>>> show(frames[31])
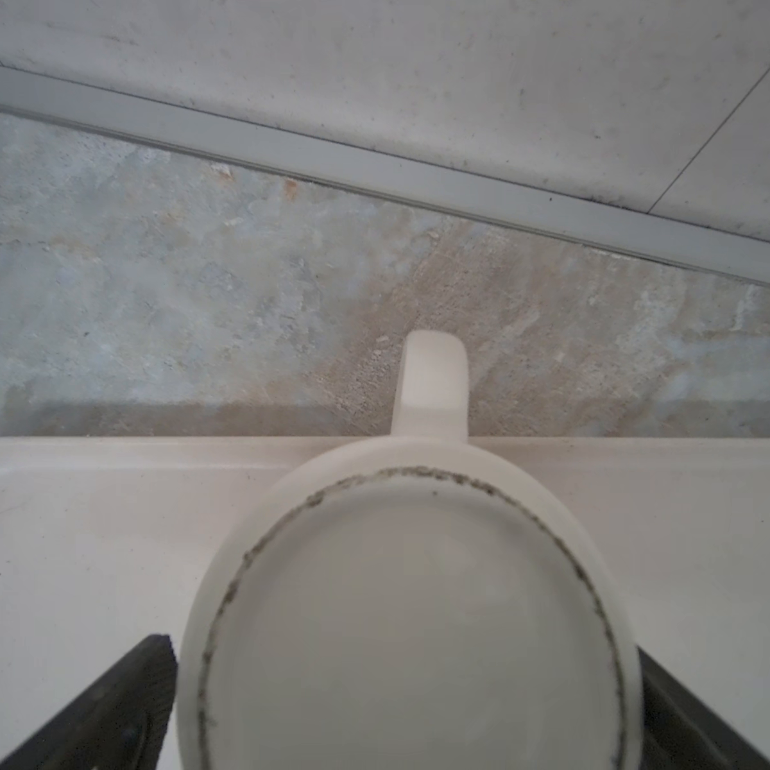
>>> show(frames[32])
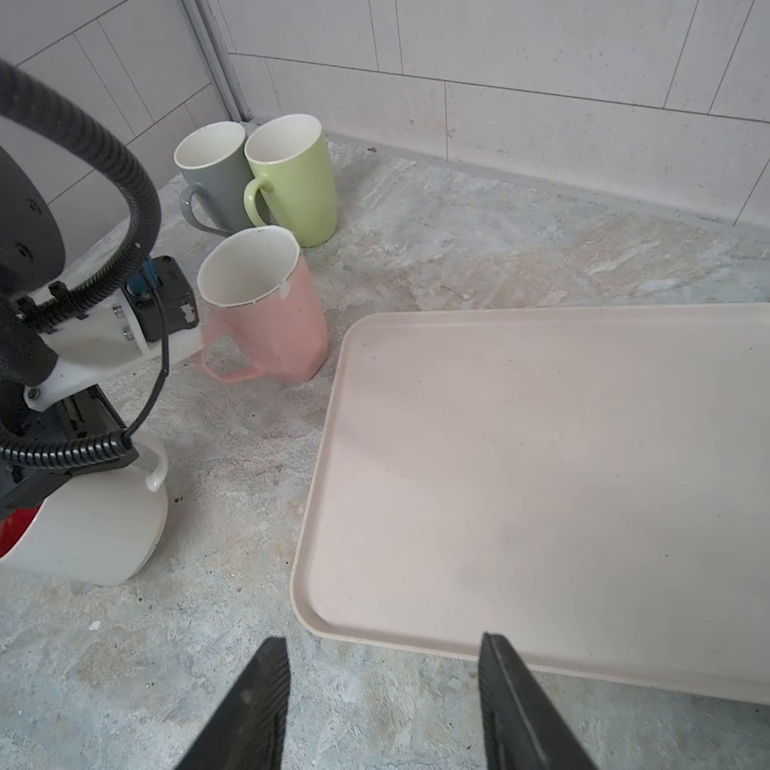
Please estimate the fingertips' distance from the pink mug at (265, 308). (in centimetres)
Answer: ~28.1 cm
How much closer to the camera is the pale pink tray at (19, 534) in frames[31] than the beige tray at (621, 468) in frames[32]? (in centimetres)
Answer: 16.2 cm
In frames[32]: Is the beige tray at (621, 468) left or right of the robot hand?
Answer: right
